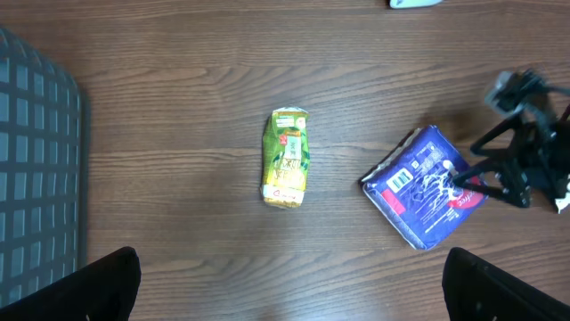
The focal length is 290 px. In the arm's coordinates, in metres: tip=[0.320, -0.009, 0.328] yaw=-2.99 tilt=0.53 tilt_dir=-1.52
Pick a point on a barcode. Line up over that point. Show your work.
Barcode: at (403, 177)
Spot straight below the gripper: (270, 201)
Gap right in the image ≈ 0.173 m
Gap up in the image ≈ 0.034 m
Image right, in the arm's axes = (cos(yaw), sin(yaw)) = (cos(-2.99), sin(-2.99)) = (-0.989, -0.151)
Image up, in the arm's axes = (-sin(yaw), cos(yaw)) = (0.151, -0.989)
Move = gap right × image right + gap up × image up = 0.173 × (-0.989, -0.151) + 0.034 × (0.151, -0.989) = (-0.166, -0.060) m
Goal = tip + move = (0.320, -0.009) + (-0.166, -0.060) = (0.154, -0.069) m
Distance to move = √((-0.166)² + (-0.060)²) = 0.177 m
Already lined up (within 0.02 m)? 0.177 ≥ 0.02, so no
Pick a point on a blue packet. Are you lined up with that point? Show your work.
Blue packet: at (426, 206)
Spot straight below the gripper: (270, 201)
Gap right in the image ≈ 0.205 m
Gap up in the image ≈ -0.003 m
Image right, in the arm's axes = (cos(yaw), sin(yaw)) = (cos(-2.99), sin(-2.99)) = (-0.989, -0.151)
Image up, in the arm's axes = (-sin(yaw), cos(yaw)) = (0.151, -0.989)
Move = gap right × image right + gap up × image up = 0.205 × (-0.989, -0.151) + (-0.003) × (0.151, -0.989) = (-0.203, -0.028) m
Goal = tip + move = (0.320, -0.009) + (-0.203, -0.028) = (0.117, -0.037) m
Distance to move = √((-0.203)² + (-0.028)²) = 0.205 m
Lined up (within 0.02 m)? 0.205 ≥ 0.02, so no
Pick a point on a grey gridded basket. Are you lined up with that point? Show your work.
Grey gridded basket: at (44, 111)
Spot straight below the gripper: (270, 201)
Gap right in the image ≈ -0.261 m
Gap up in the image ≈ 0.104 m
Image right, in the arm's axes = (cos(yaw), sin(yaw)) = (cos(-2.99), sin(-2.99)) = (-0.989, -0.151)
Image up, in the arm's axes = (-sin(yaw), cos(yaw)) = (0.151, -0.989)
Move = gap right × image right + gap up × image up = -0.261 × (-0.989, -0.151) + 0.104 × (0.151, -0.989) = (0.274, -0.063) m
Goal = tip + move = (0.320, -0.009) + (0.274, -0.063) = (0.594, -0.072) m
Distance to move = √(0.274² + (-0.063)²) = 0.281 m
Lined up (within 0.02 m)? 0.281 ≥ 0.02, so no
